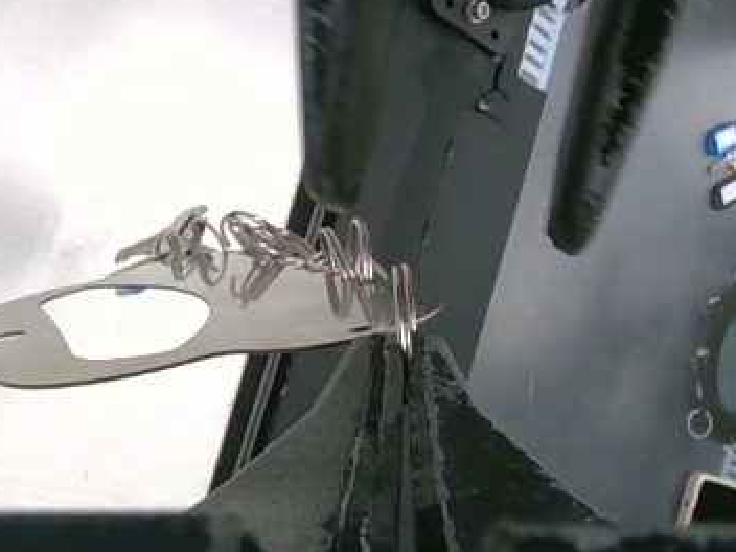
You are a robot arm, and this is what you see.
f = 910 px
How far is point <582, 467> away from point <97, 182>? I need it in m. 0.398 m.
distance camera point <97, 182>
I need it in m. 0.404 m.
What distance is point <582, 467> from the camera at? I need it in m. 0.638 m.
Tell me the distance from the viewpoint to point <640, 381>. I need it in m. 0.671 m.
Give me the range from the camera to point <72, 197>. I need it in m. 0.398 m.
